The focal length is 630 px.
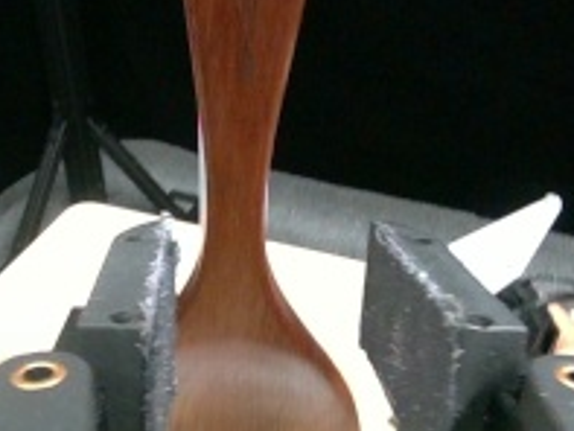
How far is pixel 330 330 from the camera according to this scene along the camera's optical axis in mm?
576

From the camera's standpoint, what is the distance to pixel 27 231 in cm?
148.1

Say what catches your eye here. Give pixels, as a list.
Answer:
- spoon (249, 103)

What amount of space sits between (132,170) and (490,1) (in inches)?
35.40

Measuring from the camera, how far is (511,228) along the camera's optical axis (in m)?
0.44

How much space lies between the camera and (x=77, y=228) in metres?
0.68

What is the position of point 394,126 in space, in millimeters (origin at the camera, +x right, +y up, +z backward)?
(253, 213, -1571)

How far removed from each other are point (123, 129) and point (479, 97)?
1.00 m

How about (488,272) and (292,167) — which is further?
(292,167)

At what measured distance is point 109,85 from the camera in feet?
5.84

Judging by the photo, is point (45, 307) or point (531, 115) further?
point (531, 115)

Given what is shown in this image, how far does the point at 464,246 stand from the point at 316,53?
44.44 inches

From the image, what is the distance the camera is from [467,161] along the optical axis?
1.58 m

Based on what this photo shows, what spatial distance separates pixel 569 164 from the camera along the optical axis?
4.986 ft

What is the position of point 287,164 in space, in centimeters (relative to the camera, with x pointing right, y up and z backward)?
(-0.6, 13.6, -171.5)

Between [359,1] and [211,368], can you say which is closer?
[211,368]

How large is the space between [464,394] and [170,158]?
6.690 ft

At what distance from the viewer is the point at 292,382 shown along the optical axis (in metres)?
0.13
